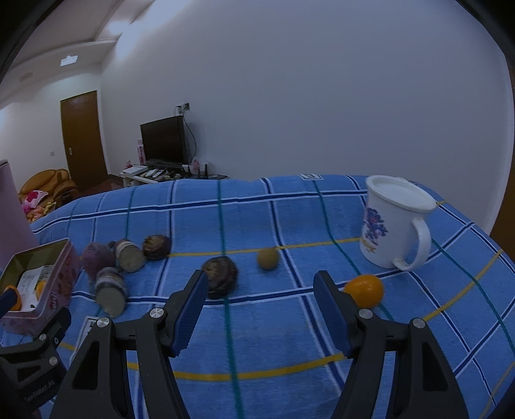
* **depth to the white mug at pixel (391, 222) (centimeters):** 18.9
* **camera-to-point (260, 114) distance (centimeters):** 120.8
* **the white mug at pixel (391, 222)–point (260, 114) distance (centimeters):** 126.2
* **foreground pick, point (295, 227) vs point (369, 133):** point (295, 227)
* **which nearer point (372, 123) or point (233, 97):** point (372, 123)
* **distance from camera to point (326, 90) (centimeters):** 91.6
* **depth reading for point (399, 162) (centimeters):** 87.7
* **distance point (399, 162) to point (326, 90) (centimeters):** 58.6
